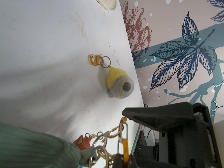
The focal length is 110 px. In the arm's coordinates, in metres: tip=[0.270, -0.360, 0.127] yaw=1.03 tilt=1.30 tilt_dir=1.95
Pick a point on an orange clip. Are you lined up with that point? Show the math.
Orange clip: pixel (125, 147)
Where the gripper would land, going straight down: (43, 156)
Error right in the picture ≈ 0.004 m
Error up in the picture ≈ 0.008 m
Picture right, in the arm's axes = (cos(yaw), sin(yaw)) = (cos(1.03), sin(1.03)) = (0.515, 0.857)
Picture up, in the arm's axes = (-sin(yaw), cos(yaw)) = (-0.857, 0.515)
Move = error right × picture right + error up × picture up = 0.004 × (0.515, 0.857) + 0.008 × (-0.857, 0.515) = (-0.005, 0.008) m
New position = tip + move = (0.270, -0.360) + (-0.005, 0.008) = (0.265, -0.352) m
Length of the move = √((-0.005)² + 0.008²) = 0.009 m
Lined up (within 0.02 m)? 0.009 < 0.02, so yes
